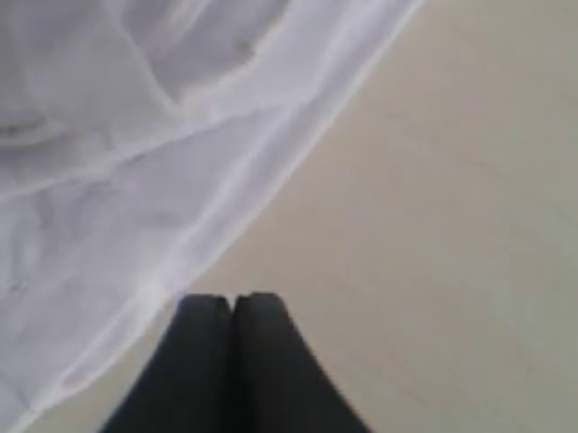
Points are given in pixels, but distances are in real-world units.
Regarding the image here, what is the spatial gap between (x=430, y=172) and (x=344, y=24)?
3.2cm

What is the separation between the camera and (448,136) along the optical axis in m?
0.167

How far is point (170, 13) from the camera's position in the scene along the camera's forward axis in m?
0.167

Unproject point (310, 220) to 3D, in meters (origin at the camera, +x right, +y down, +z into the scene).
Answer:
(0.004, 0.001, 0.174)

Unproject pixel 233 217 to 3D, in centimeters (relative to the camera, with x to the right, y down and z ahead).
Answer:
(-1.1, 0.0, 17.6)

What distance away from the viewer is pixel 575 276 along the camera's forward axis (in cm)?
16.7

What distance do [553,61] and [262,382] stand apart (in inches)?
3.77

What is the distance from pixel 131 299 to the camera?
7.15 inches

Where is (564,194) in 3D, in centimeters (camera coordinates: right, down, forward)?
(5.0, -0.4, 16.5)

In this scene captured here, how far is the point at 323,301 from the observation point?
6.91 inches

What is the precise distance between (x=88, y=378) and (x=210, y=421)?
0.105m

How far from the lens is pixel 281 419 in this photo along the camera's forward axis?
3.43 inches

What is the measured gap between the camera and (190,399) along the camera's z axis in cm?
9.0

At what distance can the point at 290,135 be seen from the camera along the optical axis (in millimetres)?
171

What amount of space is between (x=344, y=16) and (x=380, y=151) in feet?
0.087

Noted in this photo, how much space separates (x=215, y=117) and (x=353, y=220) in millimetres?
33

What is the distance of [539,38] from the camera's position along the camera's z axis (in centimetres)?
16.2
